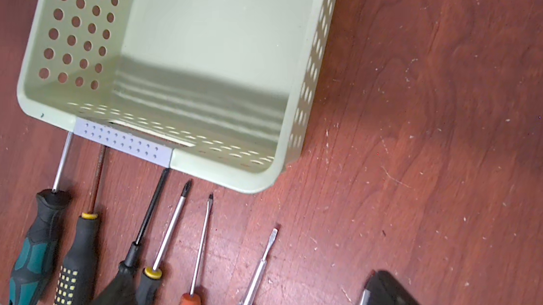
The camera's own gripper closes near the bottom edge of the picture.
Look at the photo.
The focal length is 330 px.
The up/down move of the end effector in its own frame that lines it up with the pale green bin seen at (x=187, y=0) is 3.7 centimetres up.
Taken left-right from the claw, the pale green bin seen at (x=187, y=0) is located 6.7 centimetres left.
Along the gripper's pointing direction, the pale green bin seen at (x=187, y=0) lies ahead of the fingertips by 23.9 centimetres.
